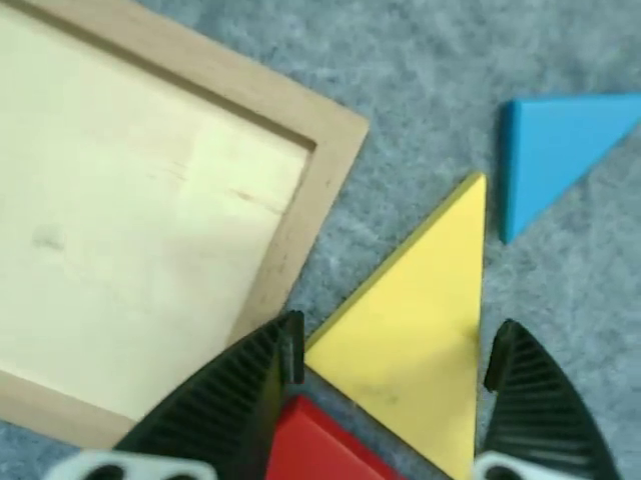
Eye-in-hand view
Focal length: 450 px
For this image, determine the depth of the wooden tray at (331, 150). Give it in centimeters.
10.4 centimeters
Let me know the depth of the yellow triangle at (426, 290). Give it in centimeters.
11.6 centimeters
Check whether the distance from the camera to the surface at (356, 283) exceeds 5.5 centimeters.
Yes
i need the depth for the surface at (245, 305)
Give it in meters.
0.117 meters
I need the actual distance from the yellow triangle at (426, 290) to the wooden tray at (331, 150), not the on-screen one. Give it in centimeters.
4.3 centimeters
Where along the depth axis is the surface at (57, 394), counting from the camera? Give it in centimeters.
13.2 centimeters
